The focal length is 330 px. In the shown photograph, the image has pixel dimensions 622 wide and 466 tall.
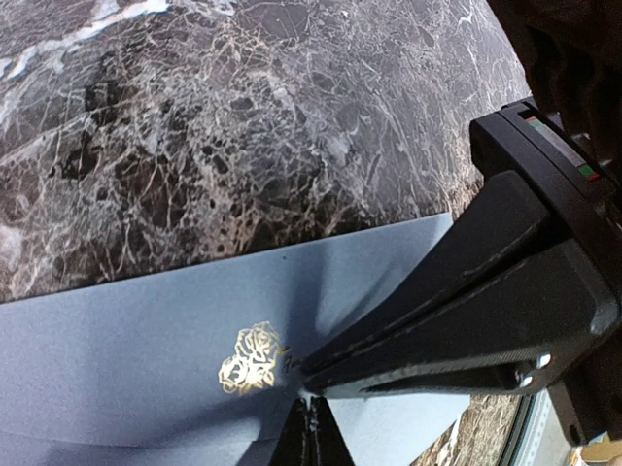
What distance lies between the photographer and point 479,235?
69mm

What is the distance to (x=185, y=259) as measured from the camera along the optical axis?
0.084m

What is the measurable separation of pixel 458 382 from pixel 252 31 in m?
0.136

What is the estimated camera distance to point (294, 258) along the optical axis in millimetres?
103

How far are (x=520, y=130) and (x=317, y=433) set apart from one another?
0.097 m

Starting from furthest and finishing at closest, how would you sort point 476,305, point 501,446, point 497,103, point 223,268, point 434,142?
point 497,103
point 501,446
point 434,142
point 223,268
point 476,305

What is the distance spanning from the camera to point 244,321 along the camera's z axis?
9.0cm

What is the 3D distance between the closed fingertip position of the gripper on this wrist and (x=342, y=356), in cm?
2.5

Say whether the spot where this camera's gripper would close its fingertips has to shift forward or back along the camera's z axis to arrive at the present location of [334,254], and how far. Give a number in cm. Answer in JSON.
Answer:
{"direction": "forward", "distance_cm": 1.9}

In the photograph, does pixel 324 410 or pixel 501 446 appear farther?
pixel 501 446

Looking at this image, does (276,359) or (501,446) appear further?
(501,446)

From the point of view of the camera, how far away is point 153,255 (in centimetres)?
7.9

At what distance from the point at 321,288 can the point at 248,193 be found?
38 mm

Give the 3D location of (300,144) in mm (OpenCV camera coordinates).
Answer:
(-1, -31, 111)

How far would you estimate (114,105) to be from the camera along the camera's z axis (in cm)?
7.6

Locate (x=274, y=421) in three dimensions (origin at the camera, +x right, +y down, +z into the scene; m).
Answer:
(-0.009, 0.057, 0.090)

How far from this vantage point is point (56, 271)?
0.064 metres

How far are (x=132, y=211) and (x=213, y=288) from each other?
0.029 m

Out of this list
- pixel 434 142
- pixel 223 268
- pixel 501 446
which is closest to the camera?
pixel 223 268

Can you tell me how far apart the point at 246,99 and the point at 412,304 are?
79mm

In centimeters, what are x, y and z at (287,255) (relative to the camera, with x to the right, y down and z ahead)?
(-0.5, 0.7, 10.1)

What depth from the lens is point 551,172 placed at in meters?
0.065

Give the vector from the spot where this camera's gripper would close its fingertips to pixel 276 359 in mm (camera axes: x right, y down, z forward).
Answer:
(-10, -17, 1)

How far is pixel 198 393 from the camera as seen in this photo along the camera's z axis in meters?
0.079

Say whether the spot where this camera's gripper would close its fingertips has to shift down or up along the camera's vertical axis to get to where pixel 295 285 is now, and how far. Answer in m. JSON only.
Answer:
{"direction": "up", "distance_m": 0.038}

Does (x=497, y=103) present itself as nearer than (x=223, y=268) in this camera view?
No

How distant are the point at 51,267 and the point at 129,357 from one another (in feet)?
0.095
